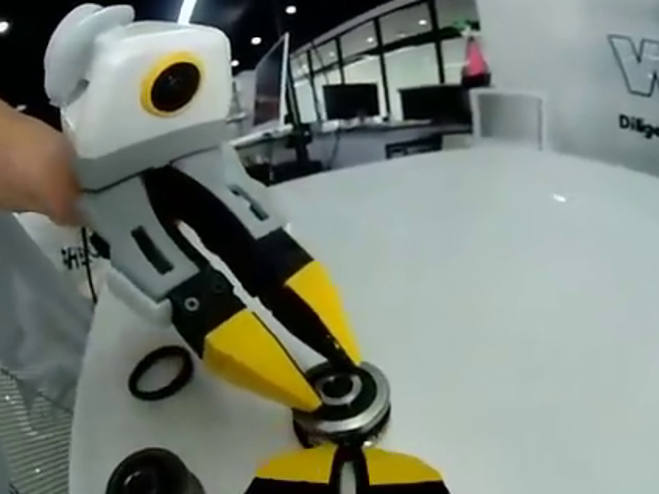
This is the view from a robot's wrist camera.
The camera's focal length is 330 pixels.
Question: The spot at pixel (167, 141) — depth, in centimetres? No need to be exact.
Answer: 13 cm

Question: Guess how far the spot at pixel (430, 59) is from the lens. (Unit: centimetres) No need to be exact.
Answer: 322 cm

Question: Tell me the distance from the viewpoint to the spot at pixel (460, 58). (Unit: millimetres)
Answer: 2926 mm

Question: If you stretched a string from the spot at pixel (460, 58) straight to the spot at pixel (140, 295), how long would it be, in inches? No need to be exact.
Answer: 149 in

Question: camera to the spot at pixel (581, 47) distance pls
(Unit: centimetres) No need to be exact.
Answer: 147 cm

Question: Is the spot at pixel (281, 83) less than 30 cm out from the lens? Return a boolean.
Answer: false

